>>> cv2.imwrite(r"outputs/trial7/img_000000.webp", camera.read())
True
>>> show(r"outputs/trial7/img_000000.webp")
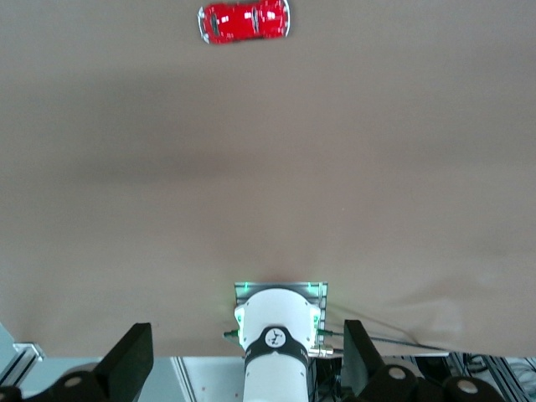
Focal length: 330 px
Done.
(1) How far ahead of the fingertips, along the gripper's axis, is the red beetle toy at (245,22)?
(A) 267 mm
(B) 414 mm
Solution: A
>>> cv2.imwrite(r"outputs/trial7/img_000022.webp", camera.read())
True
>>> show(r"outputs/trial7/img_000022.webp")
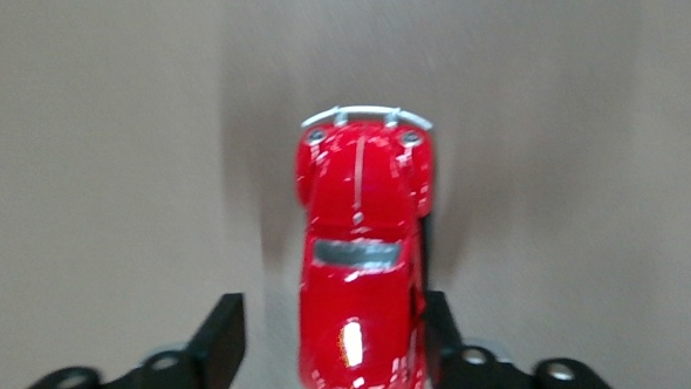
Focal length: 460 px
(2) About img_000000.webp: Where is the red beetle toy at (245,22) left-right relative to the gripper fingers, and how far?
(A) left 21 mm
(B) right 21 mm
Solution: A
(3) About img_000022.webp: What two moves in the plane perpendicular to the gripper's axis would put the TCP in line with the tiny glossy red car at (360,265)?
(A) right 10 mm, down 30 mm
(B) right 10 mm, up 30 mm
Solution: B
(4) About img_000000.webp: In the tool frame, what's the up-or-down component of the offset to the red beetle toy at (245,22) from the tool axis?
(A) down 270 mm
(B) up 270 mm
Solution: B
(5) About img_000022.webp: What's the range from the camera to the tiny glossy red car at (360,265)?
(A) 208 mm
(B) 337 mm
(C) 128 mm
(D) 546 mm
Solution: C
